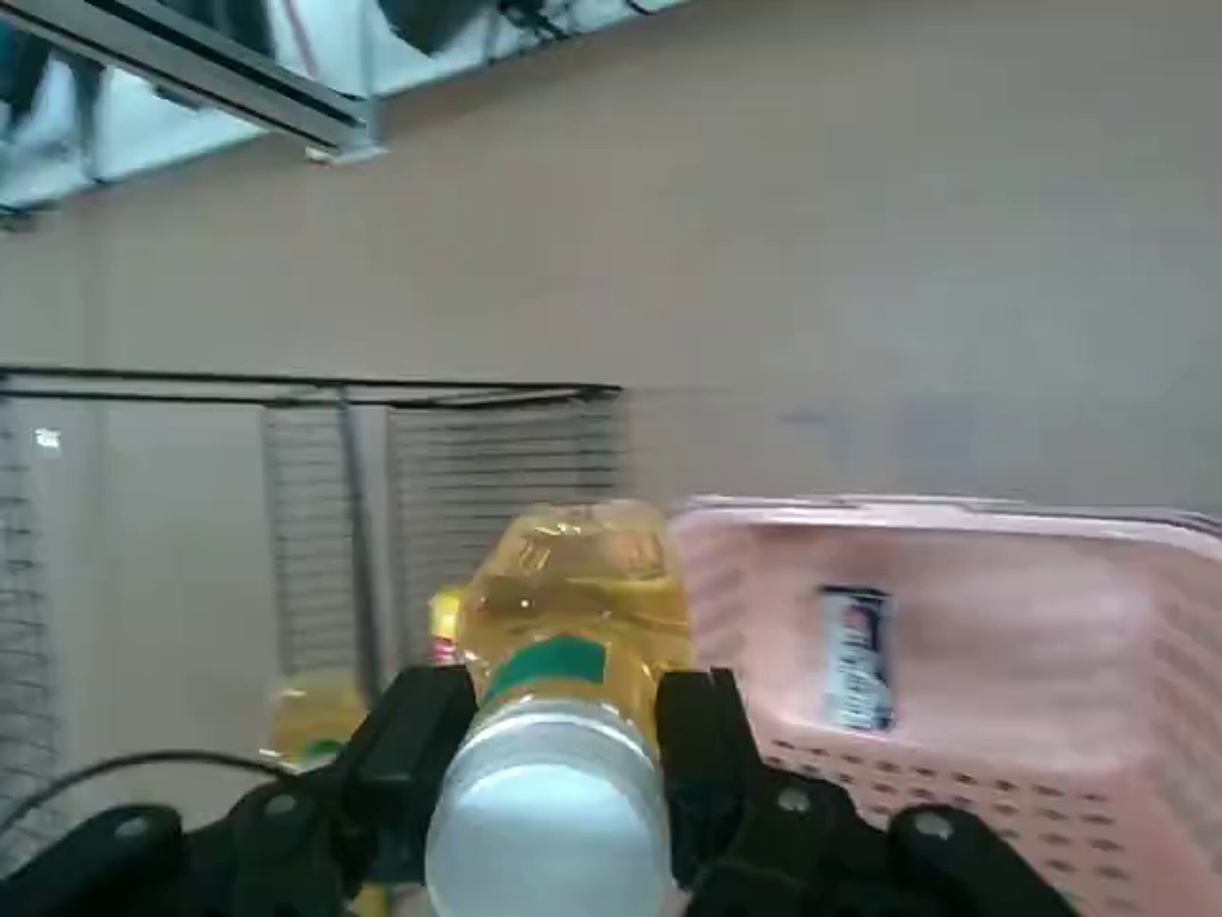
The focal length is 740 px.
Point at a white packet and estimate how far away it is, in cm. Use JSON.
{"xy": [854, 660], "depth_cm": 46.9}
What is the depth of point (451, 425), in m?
0.632
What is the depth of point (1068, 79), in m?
0.424
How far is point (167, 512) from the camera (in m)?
0.816
